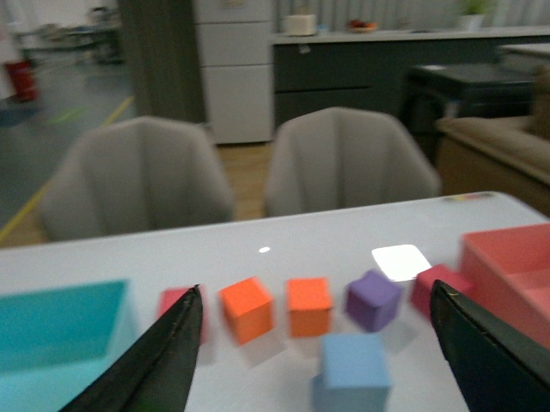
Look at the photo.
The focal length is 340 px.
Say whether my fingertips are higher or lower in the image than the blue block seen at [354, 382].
higher
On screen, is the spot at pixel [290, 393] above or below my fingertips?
below
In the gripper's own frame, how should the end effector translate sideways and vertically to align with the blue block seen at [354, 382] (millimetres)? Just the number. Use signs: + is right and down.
[69, 239]
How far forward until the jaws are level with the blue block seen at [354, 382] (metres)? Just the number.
0.125
